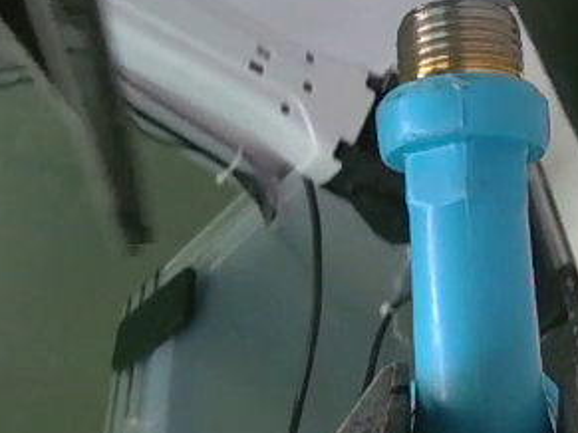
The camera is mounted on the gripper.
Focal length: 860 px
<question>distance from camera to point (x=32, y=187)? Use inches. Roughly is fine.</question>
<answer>68 in.</answer>
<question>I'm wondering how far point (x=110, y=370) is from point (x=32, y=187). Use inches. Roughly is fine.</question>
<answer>29 in.</answer>
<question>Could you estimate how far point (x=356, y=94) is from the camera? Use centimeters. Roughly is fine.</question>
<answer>52 cm.</answer>
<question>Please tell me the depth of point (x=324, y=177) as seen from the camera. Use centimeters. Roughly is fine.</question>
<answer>52 cm.</answer>
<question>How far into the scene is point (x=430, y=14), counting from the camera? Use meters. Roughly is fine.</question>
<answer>0.13 m.</answer>
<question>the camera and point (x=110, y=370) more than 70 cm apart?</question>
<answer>Yes.</answer>
